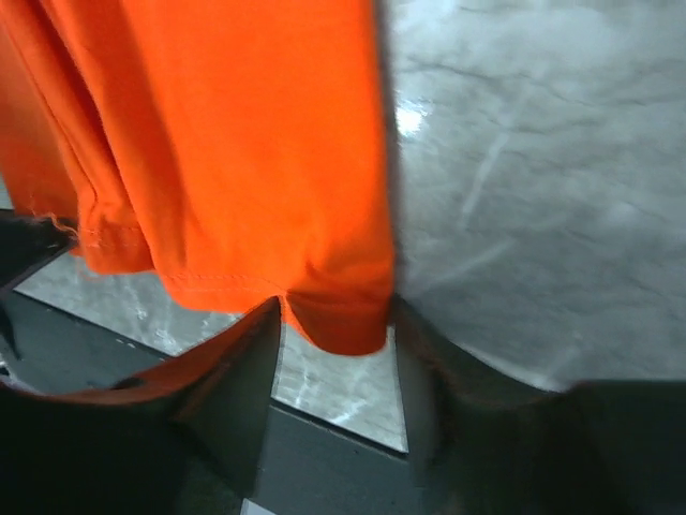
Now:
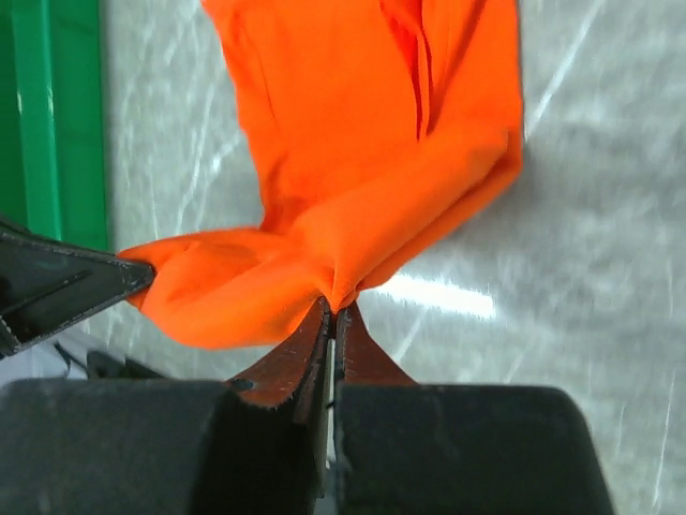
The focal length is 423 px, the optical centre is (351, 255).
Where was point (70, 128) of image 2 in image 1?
out of view
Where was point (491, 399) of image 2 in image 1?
on the gripper
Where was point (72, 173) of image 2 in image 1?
out of view
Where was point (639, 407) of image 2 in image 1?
out of view
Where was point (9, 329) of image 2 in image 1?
out of view
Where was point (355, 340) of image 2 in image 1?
on the gripper
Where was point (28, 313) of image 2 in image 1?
out of view
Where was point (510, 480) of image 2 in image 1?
on the gripper
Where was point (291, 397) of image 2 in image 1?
on the gripper
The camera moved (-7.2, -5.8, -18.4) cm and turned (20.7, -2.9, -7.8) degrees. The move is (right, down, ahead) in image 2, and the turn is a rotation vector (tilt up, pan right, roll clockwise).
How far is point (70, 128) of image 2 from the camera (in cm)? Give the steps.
Match in image 1: out of view, so can't triangulate
Depth: about 48.3 cm
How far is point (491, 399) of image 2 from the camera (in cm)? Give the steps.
Match in image 1: it moves with the camera, so can't triangulate
Depth: about 3.3 cm
